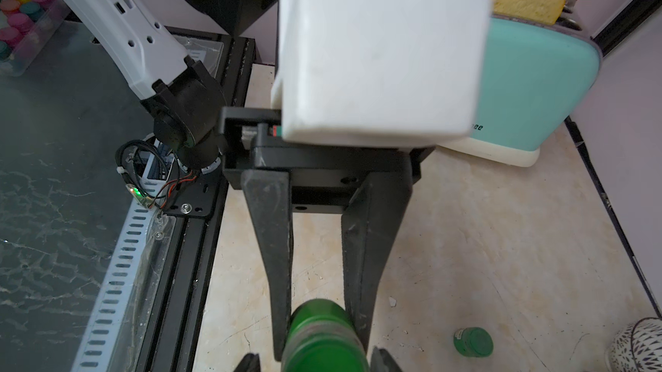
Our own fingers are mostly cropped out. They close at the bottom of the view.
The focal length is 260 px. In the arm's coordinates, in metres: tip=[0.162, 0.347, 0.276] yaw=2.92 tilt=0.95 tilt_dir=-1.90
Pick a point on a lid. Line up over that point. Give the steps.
Lid: pixel (479, 337)
Going straight down, the gripper lands at: (315, 365)
Gap right in the image ≈ 0.246 m
Gap up in the image ≈ 0.029 m
Image right, in the arm's axes = (cos(yaw), sin(yaw)) = (cos(2.92), sin(2.92)) = (-0.976, 0.220)
Image up, in the arm's axes = (-sin(yaw), cos(yaw)) = (-0.220, -0.976)
Move = gap right × image right + gap up × image up = 0.246 × (-0.976, 0.220) + 0.029 × (-0.220, -0.976) = (-0.246, 0.026) m
Target = tip + move = (0.162, 0.347) + (-0.246, 0.026) = (-0.084, 0.373) m
Distance to move = √((-0.246)² + 0.026²) = 0.247 m
Lined up before moving (within 0.02 m)? 0.247 ≥ 0.02, so no
